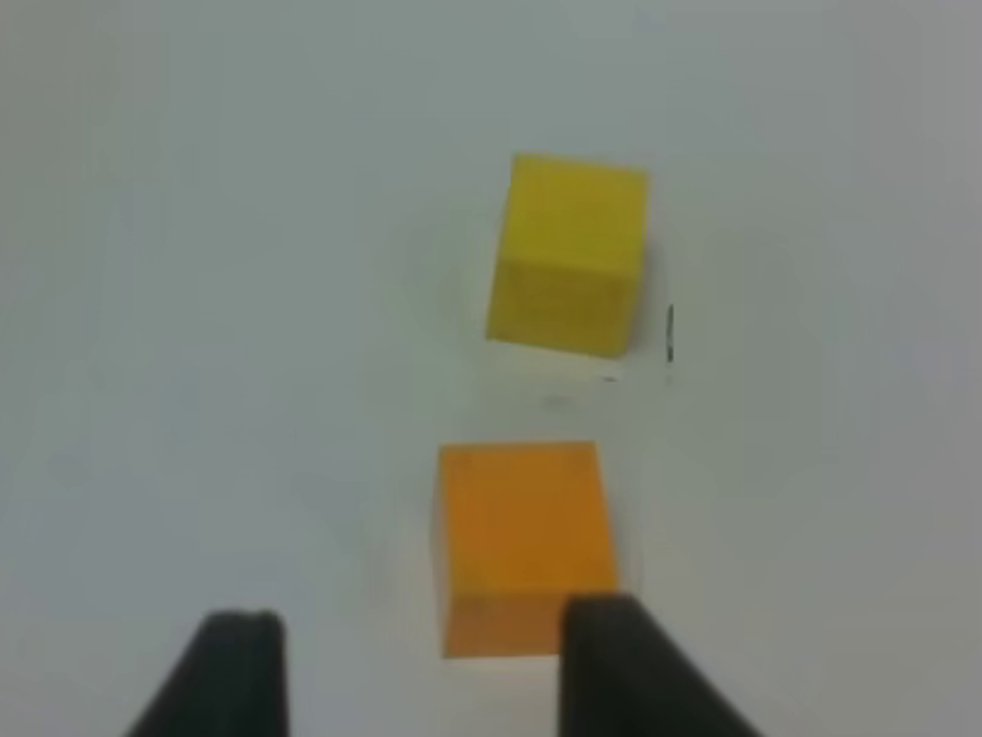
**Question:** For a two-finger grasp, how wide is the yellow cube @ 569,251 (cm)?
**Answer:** 4.1 cm

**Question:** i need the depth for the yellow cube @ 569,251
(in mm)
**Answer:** 416 mm

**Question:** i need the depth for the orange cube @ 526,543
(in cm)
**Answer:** 36.0 cm

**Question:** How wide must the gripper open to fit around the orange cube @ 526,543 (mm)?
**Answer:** 42 mm

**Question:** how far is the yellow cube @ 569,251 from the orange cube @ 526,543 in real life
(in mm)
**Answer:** 94 mm

